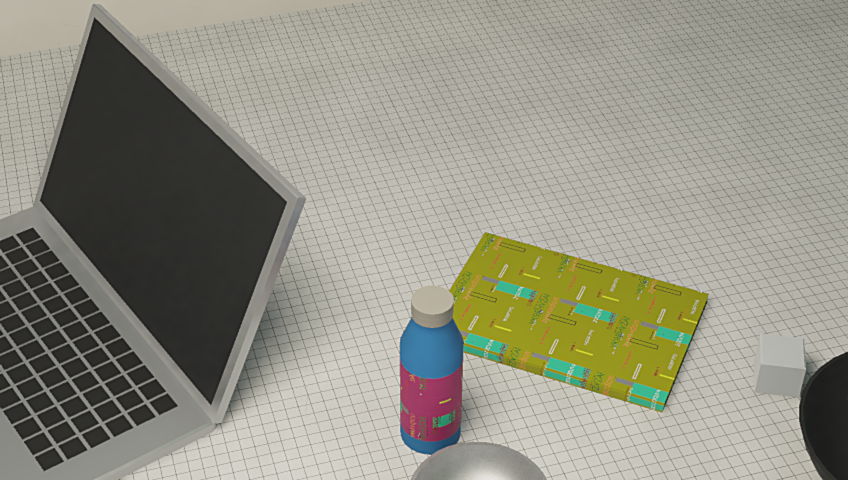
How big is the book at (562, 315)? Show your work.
Physical size ≈ 20.2 cm
Edges: (454, 283), (686, 353)
Size in the image = sqrt((686 - 454)^2 + (353 - 283)^2) = 242 px
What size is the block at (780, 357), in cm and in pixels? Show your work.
Physical size ≈ 4.6 cm
Edges: (776, 394), (783, 336)
Size in the image = sqrt((783 - 776)^2 + (394 - 336)^2) = 58 px
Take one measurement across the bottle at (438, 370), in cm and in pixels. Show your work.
Physical size ≈ 4.5 cm
Edges: (400, 370), (462, 370)
Size in the image = 462 - 400 = 62 px
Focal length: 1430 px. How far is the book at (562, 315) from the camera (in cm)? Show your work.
Distance from the camera = focal length * physical size / size in the image = 1430 * 20.2 / 242 = 119.4 cm
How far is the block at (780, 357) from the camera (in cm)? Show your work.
Distance from the camera = focal length * physical size / size in the image = 1430 * 4.6 / 58 = 113.4 cm
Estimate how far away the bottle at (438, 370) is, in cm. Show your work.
Distance from the camera = focal length * physical size / size in the image = 1430 * 4.5 / 62 = 103.8 cm
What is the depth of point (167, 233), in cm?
113.1
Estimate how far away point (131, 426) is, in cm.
108.4
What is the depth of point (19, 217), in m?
1.273
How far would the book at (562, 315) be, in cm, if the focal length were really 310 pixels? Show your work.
Distance from the camera = focal length * physical size / size in the image = 310 * 20.2 / 242 = 25.9 cm
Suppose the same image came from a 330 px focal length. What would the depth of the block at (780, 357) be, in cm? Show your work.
Distance from the camera = focal length * physical size / size in the image = 330 * 4.6 / 58 = 26.2 cm
